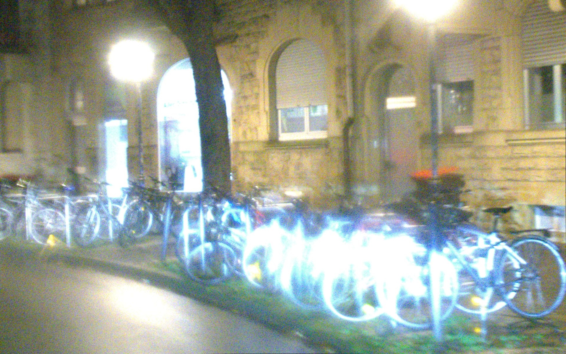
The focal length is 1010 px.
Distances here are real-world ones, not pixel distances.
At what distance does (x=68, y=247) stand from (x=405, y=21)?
7219 millimetres

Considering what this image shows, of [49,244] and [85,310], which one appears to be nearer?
[85,310]

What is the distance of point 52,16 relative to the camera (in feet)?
89.2

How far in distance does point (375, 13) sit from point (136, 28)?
8.62 m

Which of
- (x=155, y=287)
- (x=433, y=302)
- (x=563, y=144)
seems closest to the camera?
(x=433, y=302)

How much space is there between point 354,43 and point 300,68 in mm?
2186

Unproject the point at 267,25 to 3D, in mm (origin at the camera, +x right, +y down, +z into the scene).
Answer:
(-292, -3067, 21128)

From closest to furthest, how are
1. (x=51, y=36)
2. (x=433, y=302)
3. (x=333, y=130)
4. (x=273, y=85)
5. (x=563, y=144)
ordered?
1. (x=433, y=302)
2. (x=563, y=144)
3. (x=333, y=130)
4. (x=273, y=85)
5. (x=51, y=36)

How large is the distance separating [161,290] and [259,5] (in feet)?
33.1

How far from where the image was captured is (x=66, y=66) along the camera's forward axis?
26822mm

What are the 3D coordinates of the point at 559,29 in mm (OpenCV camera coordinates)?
(4099, -2096, 14840)

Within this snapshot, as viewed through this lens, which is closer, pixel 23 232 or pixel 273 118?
pixel 23 232

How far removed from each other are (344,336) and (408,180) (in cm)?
1014

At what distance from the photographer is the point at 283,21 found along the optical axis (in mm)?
20618

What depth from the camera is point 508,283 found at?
8.75 m

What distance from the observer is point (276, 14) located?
21.0m

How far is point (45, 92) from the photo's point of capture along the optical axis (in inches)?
1080

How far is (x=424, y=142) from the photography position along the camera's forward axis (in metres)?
17.3

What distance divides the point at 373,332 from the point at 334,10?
11.4 m

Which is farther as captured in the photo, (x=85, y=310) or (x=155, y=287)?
(x=155, y=287)

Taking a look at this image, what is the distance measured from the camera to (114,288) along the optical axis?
12622 mm

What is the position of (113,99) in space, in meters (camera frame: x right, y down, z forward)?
(-4.31, -1.88, 25.94)

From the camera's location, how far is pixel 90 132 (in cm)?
2631
